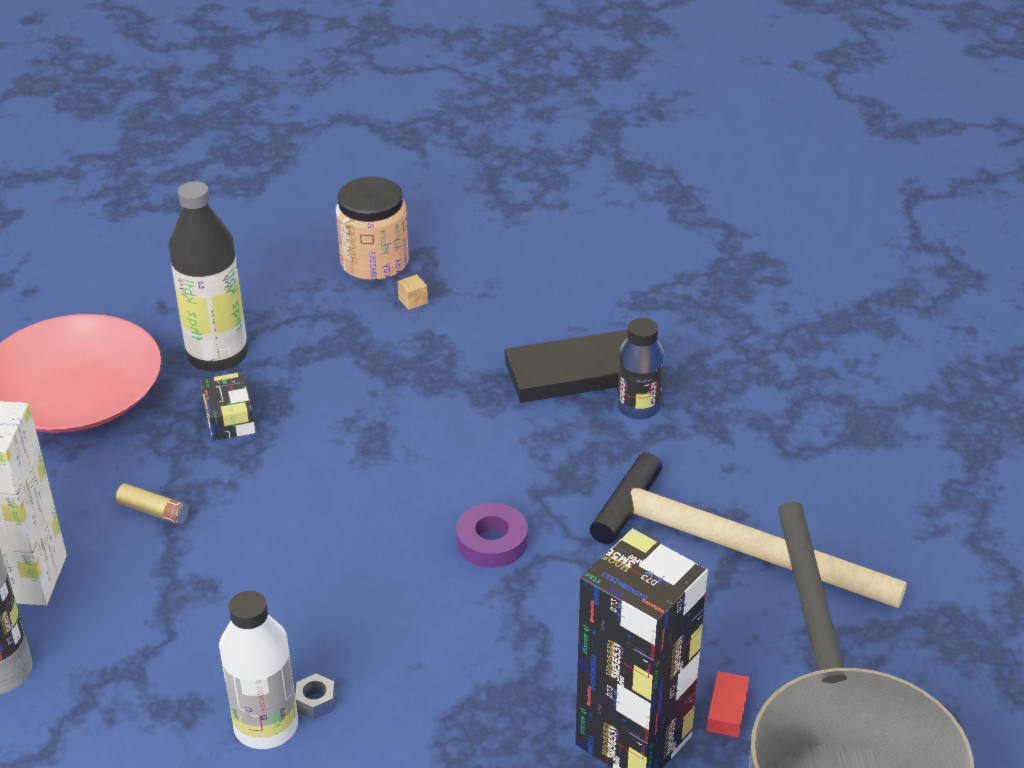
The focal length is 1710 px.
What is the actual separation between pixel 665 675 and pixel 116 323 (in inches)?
31.17

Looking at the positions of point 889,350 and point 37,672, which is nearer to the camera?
point 37,672

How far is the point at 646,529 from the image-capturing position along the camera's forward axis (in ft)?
5.384

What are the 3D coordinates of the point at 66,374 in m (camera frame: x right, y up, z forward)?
(-0.473, 0.010, 1.817)

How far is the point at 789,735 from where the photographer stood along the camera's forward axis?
1.416 metres

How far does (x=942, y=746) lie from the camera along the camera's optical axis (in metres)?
1.368

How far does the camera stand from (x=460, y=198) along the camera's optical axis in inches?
81.61

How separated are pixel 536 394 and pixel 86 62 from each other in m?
0.931

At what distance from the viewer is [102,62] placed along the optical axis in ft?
7.640

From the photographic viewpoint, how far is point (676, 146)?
2.159 metres

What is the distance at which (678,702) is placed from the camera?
139.1 centimetres

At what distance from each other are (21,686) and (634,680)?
549 mm

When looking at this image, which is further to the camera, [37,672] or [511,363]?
[511,363]

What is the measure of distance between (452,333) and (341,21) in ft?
2.388

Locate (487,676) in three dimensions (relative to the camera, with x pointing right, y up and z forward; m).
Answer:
(-0.022, -0.257, 1.503)

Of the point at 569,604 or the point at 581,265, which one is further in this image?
the point at 581,265

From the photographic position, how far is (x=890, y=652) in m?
1.522
